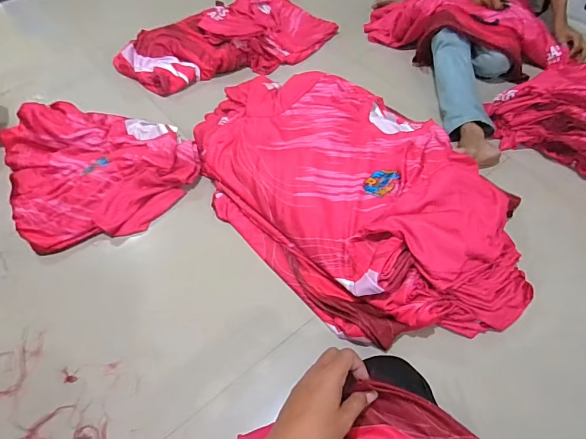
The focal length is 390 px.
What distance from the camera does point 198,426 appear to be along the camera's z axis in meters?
0.664

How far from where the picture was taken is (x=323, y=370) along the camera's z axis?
46.2cm

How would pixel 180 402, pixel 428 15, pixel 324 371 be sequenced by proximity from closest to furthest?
pixel 324 371 → pixel 180 402 → pixel 428 15

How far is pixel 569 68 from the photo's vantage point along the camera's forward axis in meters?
1.059

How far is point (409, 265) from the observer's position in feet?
2.257

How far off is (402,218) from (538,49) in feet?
3.049

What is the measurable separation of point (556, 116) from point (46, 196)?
118.9cm

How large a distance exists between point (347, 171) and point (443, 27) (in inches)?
25.08

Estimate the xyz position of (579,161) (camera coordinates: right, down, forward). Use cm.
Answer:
(70.4, -14.2, 88.4)

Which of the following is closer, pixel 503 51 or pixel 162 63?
pixel 503 51

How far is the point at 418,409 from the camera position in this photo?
19.64 inches

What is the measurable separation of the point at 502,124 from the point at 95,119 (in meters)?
1.100

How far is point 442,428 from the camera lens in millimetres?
500

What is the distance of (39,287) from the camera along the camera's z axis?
0.839m

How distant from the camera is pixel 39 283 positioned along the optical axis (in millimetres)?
844

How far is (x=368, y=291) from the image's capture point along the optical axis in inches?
26.72

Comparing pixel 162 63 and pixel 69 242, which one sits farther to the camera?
pixel 162 63

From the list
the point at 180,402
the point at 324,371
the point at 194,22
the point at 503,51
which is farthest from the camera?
the point at 194,22

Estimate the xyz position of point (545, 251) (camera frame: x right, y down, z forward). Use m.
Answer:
(0.762, 0.098, 1.098)

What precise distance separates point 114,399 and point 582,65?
1.405 meters

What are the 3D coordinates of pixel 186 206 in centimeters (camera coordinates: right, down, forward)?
(-24.9, -3.2, 94.7)

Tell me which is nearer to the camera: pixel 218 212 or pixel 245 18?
pixel 218 212

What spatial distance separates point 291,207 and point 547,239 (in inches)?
31.31
